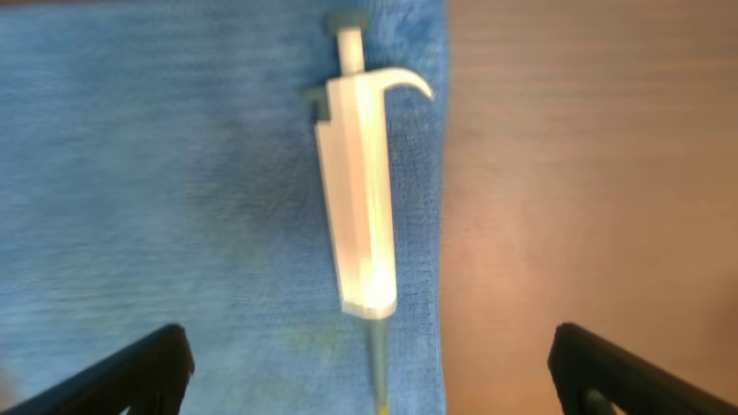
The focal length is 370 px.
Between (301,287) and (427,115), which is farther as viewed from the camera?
(301,287)

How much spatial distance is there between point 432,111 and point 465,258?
8.5 centimetres

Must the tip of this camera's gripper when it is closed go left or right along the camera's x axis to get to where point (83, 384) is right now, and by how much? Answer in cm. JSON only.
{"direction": "left", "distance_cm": 5.2}

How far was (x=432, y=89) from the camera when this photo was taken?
0.177m

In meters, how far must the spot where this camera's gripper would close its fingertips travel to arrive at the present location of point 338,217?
0.093

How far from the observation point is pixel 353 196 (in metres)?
0.174

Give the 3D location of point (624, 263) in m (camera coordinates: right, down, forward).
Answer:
(0.152, 0.031, 0.214)

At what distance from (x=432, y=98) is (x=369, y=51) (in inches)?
1.46

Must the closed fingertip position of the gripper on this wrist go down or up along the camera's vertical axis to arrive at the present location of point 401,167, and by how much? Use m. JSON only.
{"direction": "up", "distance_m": 0.057}

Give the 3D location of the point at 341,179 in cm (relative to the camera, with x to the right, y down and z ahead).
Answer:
(-0.9, -1.4, 17.4)

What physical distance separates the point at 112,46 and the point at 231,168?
0.246 ft

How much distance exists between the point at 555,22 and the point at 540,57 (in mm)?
16

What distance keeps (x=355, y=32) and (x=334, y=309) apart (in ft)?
0.484

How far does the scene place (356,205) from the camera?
0.175 meters

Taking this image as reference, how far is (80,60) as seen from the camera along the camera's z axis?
6.77 inches

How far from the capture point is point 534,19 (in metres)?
0.171

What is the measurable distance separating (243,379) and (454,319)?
0.451 ft

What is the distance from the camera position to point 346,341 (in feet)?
0.743

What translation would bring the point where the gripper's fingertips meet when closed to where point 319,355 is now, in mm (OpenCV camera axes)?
(-25, 55, 133)

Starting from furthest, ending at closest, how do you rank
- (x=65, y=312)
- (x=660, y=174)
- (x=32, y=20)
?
(x=65, y=312) > (x=660, y=174) > (x=32, y=20)

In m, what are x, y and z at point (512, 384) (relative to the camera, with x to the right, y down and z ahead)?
(0.099, 0.115, 0.243)

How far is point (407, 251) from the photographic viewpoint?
8.13 inches

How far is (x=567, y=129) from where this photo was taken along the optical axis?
0.188 m

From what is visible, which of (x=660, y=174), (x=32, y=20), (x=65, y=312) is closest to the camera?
(x=32, y=20)

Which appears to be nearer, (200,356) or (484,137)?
(484,137)

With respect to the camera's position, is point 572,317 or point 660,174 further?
point 572,317

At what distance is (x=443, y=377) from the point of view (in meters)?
0.240
